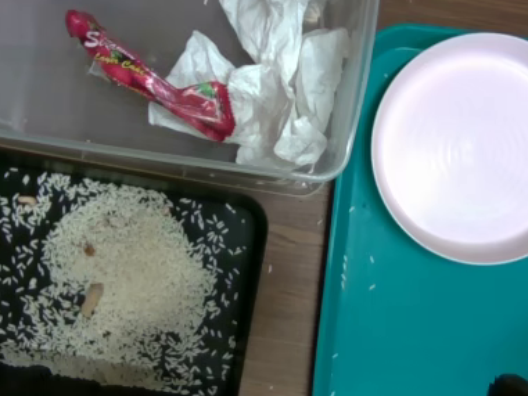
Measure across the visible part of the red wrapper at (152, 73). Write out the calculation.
Actual size ≈ 13.4 cm
Edge pixels: (67, 23), (234, 122)
Size in pixels = √((234 - 67)² + (122 - 23)²) = 194 px
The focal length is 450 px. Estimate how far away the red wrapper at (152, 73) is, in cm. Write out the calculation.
Depth = focal length × actual size / size in pixels = 450 × 13.4 / 194 = 31.1 cm
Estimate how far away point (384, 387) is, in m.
0.39
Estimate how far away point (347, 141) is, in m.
0.29
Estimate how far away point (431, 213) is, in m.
0.38
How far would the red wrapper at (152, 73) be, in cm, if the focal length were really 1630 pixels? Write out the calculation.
Depth = focal length × actual size / size in pixels = 1630 × 13.4 / 194 = 112.6 cm
